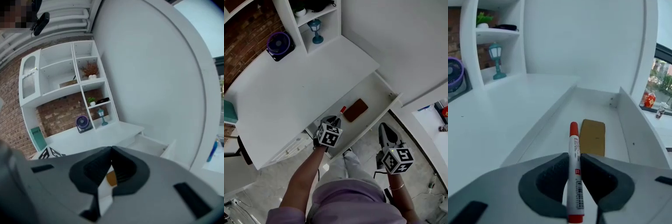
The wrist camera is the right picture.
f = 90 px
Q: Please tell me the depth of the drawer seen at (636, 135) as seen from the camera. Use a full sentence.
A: The range from the camera to the drawer seen at (636, 135) is 17.0 cm.
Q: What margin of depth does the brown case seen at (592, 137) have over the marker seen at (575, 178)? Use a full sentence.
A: With the marker seen at (575, 178) set to zero depth, the brown case seen at (592, 137) sits at 15.2 cm.
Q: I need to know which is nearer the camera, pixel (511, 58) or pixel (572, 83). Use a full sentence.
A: Comparing how far pixel (511, 58) and pixel (572, 83) are from the camera, the nearer is pixel (572, 83).
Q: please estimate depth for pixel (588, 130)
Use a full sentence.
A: Pixel (588, 130) is at a depth of 25.6 cm.
